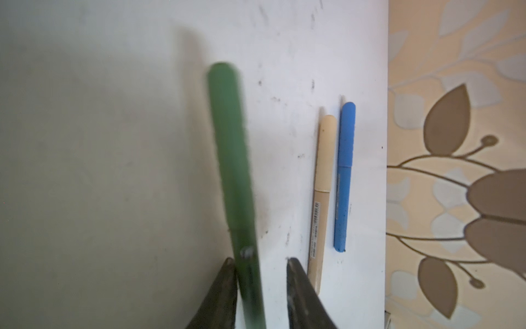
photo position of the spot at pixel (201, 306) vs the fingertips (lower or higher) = Lower.
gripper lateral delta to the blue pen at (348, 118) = 0.08m to the right.
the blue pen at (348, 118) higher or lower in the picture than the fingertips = Higher.
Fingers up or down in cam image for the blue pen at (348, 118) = Up.
